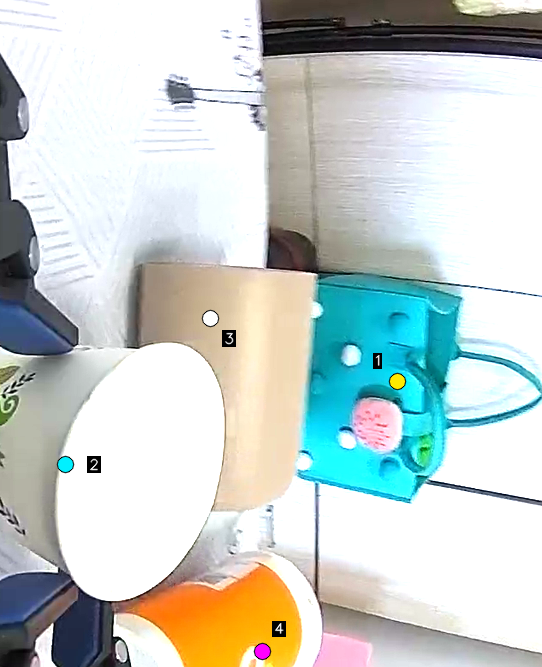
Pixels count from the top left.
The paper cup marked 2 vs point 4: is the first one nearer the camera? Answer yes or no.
yes
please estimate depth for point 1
815 millimetres
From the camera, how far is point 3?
245 millimetres
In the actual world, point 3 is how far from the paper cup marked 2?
124 millimetres
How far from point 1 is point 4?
559 millimetres
